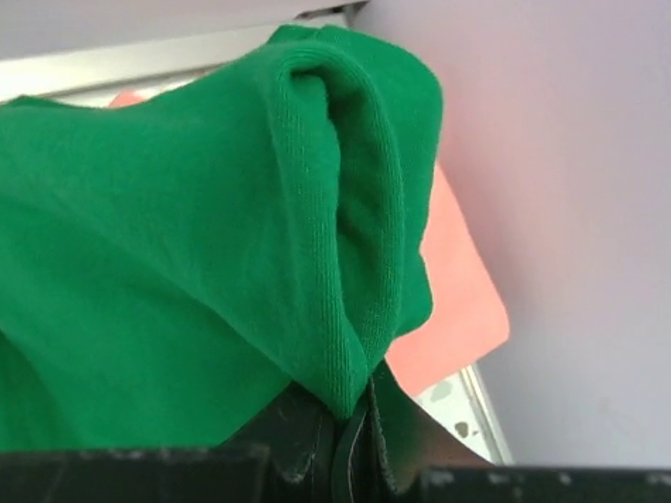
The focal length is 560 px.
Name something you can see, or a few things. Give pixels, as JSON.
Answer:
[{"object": "green t-shirt", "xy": [144, 252]}]

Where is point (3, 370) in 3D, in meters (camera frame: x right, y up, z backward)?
(-0.125, -0.045, -0.209)

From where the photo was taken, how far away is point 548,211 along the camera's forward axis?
1.185 ft

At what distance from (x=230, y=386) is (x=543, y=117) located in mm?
277

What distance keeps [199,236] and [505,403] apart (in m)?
0.373

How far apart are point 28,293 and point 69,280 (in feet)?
0.057

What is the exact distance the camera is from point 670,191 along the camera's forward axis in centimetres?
29.9

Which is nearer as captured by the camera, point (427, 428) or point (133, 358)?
point (427, 428)

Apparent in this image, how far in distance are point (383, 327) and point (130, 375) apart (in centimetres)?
10.5

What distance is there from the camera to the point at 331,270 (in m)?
0.102

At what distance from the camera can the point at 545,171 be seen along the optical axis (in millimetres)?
354

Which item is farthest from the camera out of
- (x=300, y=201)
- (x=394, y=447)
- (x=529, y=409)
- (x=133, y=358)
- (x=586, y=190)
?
(x=529, y=409)

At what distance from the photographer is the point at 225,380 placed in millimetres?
153

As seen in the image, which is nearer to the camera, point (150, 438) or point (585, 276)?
point (150, 438)

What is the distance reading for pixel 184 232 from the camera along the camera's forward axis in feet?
0.454

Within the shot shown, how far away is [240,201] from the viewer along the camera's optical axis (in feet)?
0.415

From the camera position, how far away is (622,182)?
0.318m

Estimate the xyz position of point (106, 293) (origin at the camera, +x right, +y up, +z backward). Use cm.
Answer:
(-7.2, -1.3, -17.6)
